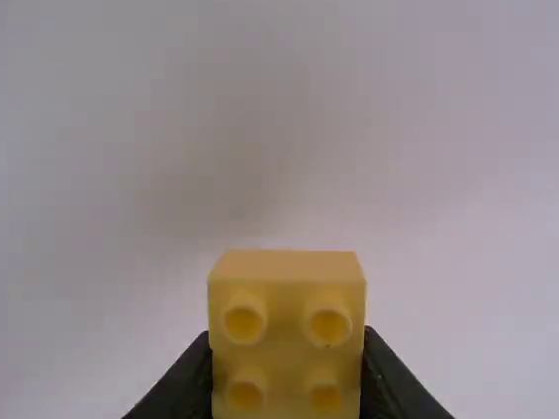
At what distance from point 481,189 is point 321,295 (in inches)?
4.96

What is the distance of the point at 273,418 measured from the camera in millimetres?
80

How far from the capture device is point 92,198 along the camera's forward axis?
14.5cm

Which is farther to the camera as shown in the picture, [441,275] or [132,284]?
[441,275]

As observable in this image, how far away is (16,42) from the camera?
0.13m

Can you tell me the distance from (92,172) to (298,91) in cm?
8.2

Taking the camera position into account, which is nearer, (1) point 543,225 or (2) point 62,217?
(2) point 62,217

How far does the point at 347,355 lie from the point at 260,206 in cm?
8.7

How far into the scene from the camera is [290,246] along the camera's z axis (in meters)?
0.16

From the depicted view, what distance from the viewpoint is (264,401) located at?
0.08 m

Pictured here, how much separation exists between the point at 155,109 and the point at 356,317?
0.10m

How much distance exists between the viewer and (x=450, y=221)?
0.17 metres

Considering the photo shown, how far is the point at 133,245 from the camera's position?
0.501ft

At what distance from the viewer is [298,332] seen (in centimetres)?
7.8

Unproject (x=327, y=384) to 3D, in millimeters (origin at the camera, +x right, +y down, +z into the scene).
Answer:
(10, 35, 77)

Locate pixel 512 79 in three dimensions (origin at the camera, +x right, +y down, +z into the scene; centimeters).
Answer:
(9.7, -5.4, 15.7)
